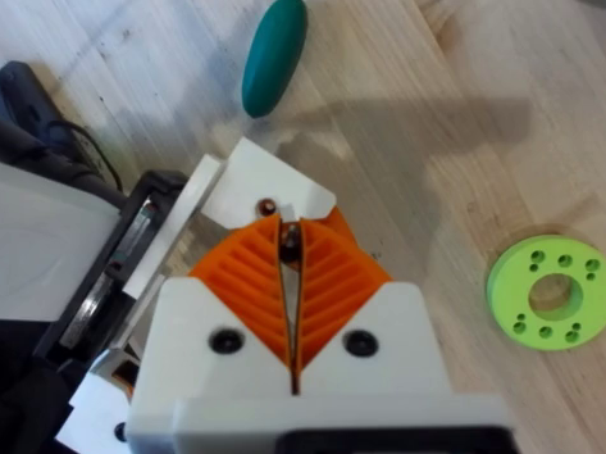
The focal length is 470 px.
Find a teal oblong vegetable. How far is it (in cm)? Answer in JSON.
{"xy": [277, 48], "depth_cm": 33.1}
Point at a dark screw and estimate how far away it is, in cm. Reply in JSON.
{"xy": [359, 339], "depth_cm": 11.8}
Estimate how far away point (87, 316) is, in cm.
20.9
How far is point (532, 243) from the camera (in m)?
0.347
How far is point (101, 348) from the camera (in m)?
0.230
